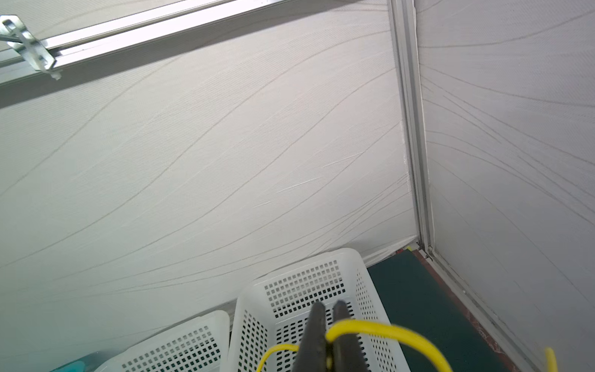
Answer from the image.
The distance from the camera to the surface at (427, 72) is 42 cm.
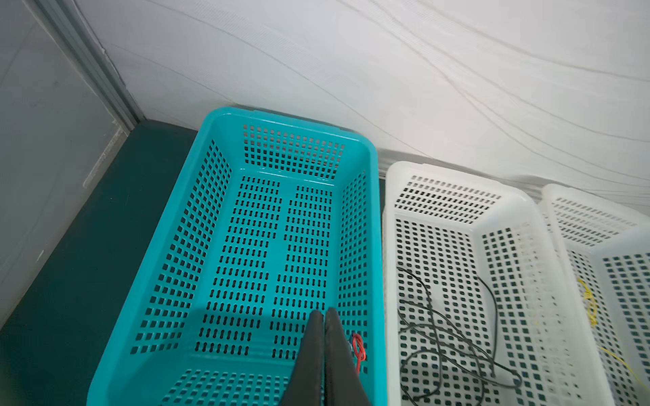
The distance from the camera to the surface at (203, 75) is 35 cm.
